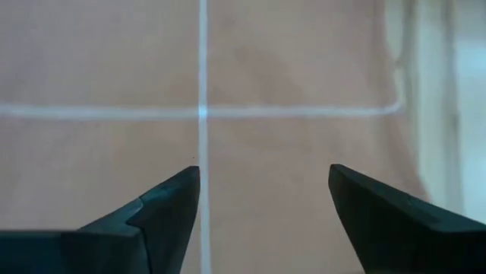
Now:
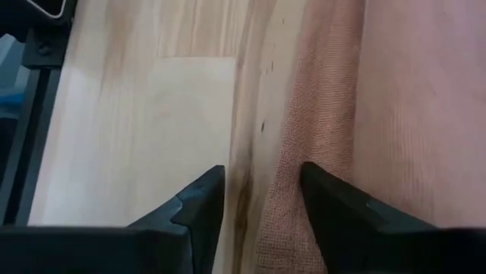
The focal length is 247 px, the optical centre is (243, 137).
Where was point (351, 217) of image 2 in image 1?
on the gripper
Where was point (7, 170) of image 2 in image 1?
out of view
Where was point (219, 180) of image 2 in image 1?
on the gripper
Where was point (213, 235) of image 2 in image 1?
on the gripper
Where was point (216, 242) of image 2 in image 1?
on the gripper
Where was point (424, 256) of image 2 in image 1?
on the gripper
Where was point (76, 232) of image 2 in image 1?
on the gripper
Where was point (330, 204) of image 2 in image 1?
on the gripper
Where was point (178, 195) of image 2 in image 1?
on the gripper
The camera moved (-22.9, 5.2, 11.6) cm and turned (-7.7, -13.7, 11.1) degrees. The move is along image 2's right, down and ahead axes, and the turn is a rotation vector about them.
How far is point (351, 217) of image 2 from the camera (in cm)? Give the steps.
In image 1: it moves with the camera, so can't triangulate
Depth by eye ≈ 6.8 cm
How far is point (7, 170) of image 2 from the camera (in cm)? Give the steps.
In image 1: out of view, so can't triangulate
Depth by eye ≈ 11.4 cm
